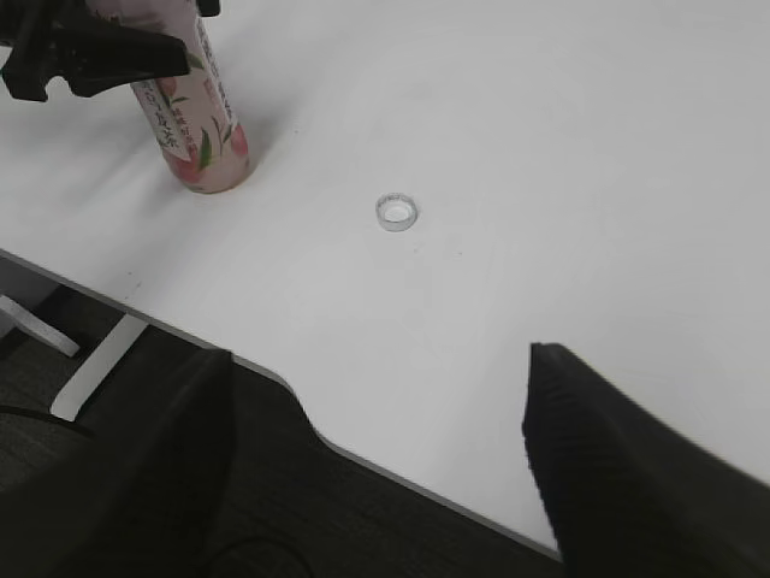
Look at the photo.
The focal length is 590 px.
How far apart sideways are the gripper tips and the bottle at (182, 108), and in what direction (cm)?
Looks like 12.7 centimeters left.
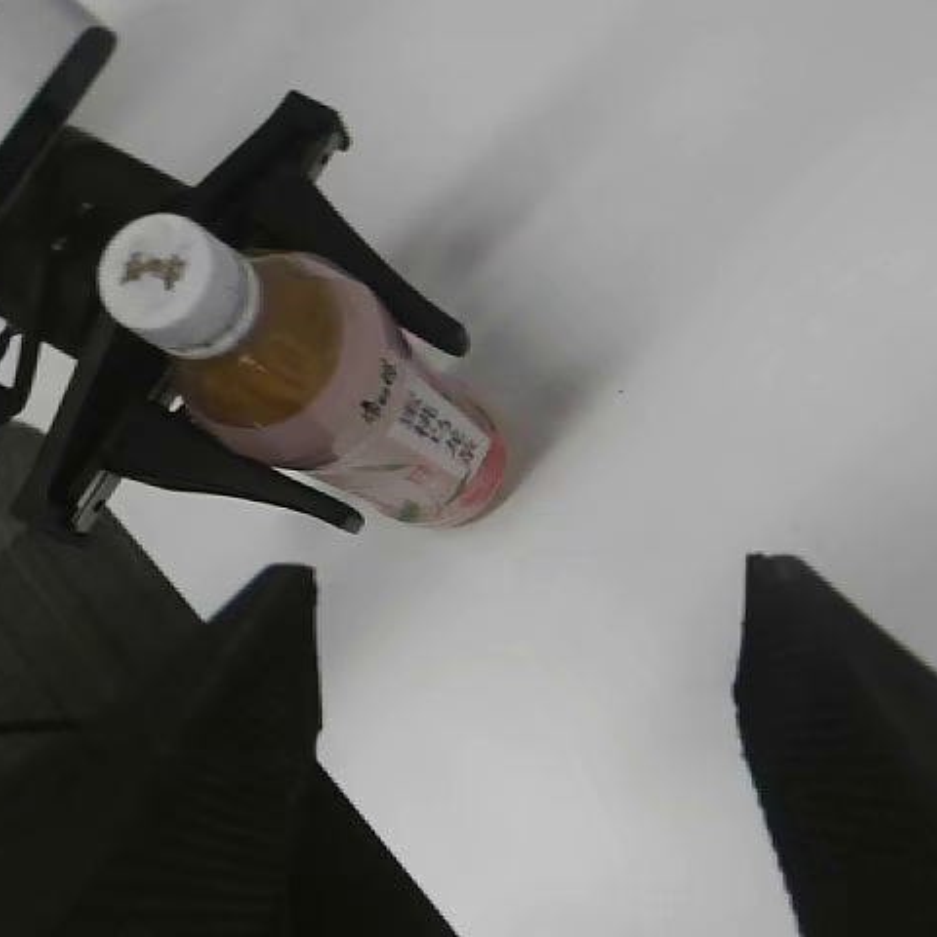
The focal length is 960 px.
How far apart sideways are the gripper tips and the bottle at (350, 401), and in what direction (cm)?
Looks like 4.8 centimeters left.
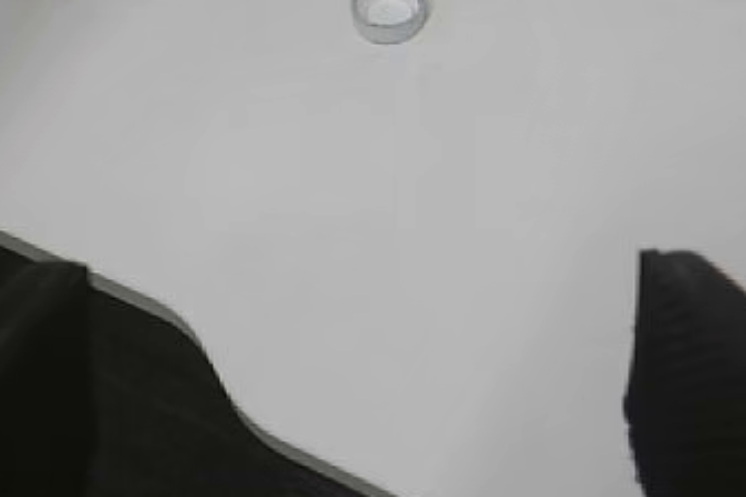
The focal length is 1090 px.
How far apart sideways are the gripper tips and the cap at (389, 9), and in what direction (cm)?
Looks like 1.5 centimeters right.
